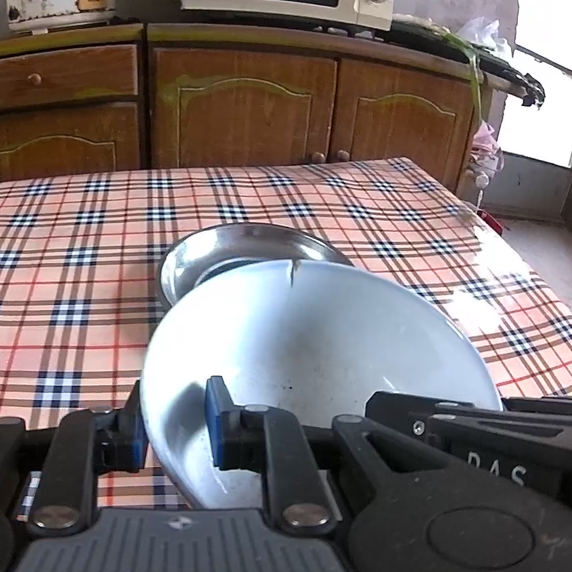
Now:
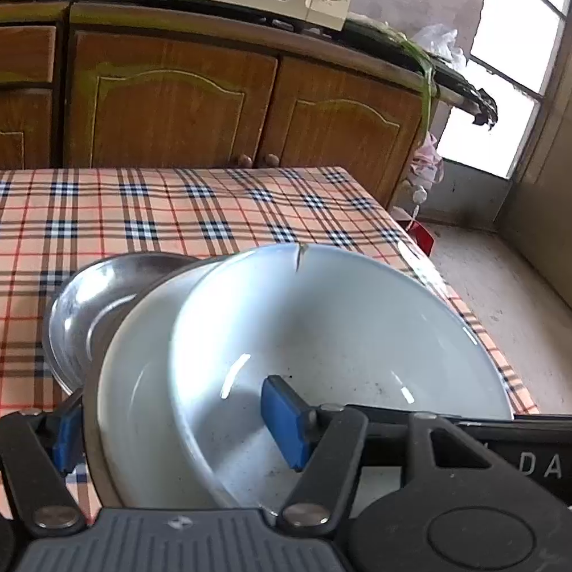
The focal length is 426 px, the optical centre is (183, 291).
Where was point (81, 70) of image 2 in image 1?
[162, 83]
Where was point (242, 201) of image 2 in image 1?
[319, 187]
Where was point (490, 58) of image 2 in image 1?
[536, 47]
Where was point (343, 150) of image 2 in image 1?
[406, 141]
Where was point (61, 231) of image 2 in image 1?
[162, 214]
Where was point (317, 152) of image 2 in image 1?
[383, 146]
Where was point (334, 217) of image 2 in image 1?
[403, 198]
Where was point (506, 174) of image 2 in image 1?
[567, 163]
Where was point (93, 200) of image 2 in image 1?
[186, 191]
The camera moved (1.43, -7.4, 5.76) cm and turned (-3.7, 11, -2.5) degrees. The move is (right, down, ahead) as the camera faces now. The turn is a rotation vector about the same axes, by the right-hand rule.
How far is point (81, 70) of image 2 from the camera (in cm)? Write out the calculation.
In image 1: (162, 83)
Lens distortion: too large to triangulate
Estimated depth ≈ 65.4 cm
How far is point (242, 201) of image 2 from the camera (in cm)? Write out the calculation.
In image 1: (319, 187)
Lens distortion: too large to triangulate
Estimated depth ≈ 63.0 cm
